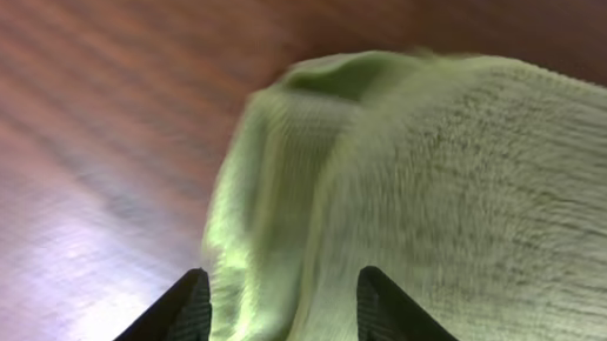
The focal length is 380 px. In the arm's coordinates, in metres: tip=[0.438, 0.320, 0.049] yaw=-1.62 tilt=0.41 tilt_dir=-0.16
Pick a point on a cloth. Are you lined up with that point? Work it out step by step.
Cloth: at (455, 171)
Spot straight below the gripper: (272, 245)
Offset right in the picture ≈ 0.071 m
Offset up in the picture ≈ 0.029 m
Picture right, in the arm's axes = (cos(yaw), sin(yaw)) = (cos(-1.62), sin(-1.62)) = (-0.049, -0.999)
Picture up, in the arm's axes = (-sin(yaw), cos(yaw)) = (0.999, -0.049)
Move = offset right × picture right + offset up × picture up = 0.071 × (-0.049, -0.999) + 0.029 × (0.999, -0.049) = (0.025, -0.072) m
Target = tip + move = (0.438, 0.320) + (0.025, -0.072) = (0.463, 0.248) m
Length of the move = √(0.025² + (-0.072)²) = 0.076 m
Lined up (within 0.02 m)? 0.076 ≥ 0.02, so no
